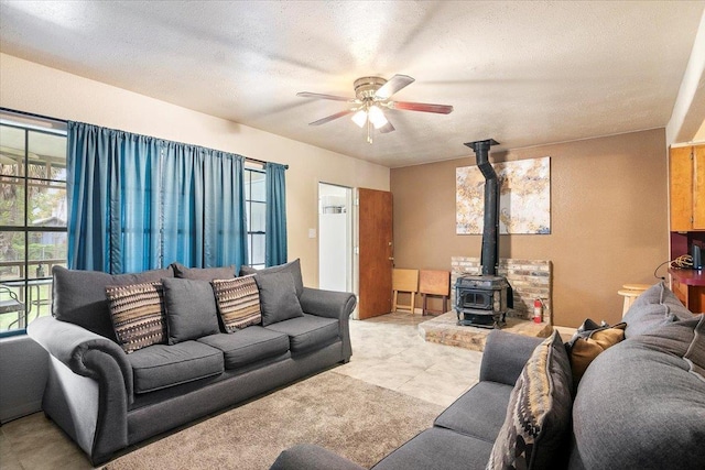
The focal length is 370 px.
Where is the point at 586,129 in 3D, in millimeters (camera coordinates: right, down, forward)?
(2779, -1255, 4359)

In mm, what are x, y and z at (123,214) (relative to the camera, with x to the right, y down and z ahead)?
(-1977, -181, 3176)

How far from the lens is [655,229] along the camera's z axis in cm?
436

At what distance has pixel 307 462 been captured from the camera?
1013 millimetres

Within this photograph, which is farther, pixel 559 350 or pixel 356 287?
pixel 356 287

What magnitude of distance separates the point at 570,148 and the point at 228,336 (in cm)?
477

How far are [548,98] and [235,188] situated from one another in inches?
128

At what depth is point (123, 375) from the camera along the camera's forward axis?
2.11 m

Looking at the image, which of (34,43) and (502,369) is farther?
(34,43)

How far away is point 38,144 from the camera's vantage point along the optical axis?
114 inches

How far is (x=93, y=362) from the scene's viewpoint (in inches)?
78.3

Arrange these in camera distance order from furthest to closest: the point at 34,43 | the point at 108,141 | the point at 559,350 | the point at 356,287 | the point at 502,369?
the point at 356,287 > the point at 108,141 > the point at 34,43 > the point at 502,369 > the point at 559,350

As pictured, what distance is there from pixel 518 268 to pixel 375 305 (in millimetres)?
2234

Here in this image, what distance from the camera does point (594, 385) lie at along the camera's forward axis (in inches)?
33.9

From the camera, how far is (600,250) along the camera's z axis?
468 cm

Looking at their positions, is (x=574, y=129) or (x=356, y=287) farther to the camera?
(x=356, y=287)

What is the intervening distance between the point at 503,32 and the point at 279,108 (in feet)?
7.06

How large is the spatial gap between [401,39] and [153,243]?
8.85ft

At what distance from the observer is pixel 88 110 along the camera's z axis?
302cm

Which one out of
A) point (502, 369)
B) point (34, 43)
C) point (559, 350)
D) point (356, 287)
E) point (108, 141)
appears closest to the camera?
point (559, 350)

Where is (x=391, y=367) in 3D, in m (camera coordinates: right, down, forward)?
(0.39, 1.31, 3.63)

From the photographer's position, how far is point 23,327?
2752 mm

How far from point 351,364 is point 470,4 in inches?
123
